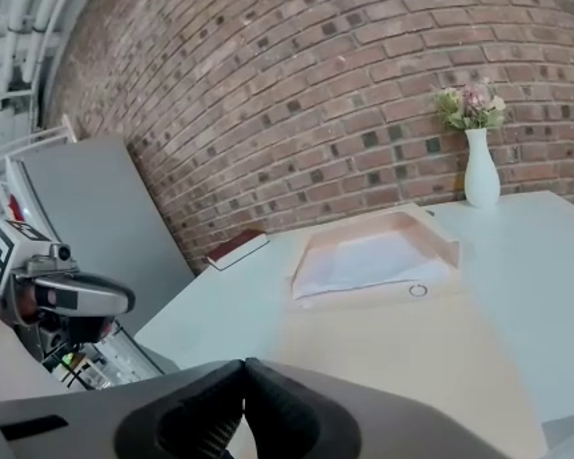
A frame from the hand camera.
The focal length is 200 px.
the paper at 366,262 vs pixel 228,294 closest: paper at 366,262
